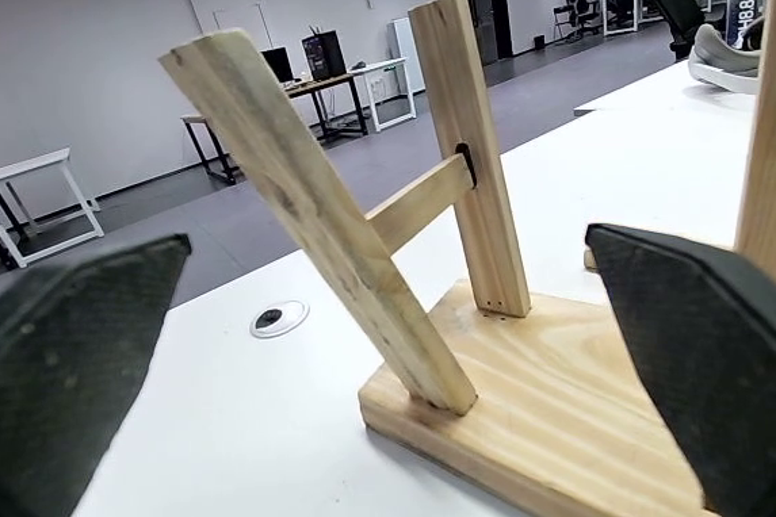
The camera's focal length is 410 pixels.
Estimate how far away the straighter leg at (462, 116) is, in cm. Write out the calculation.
True span ≈ 19.9 cm
Edge pixels: (436, 1), (508, 316)
Span in the image = √((508 − 436)² + (316 − 1)²) = 323 px
Distance = focal length × true span ÷ span in the image = 410 × 19.9 ÷ 323 = 25.3 cm
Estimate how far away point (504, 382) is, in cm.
23.1
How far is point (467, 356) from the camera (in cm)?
25.4
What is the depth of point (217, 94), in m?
0.147
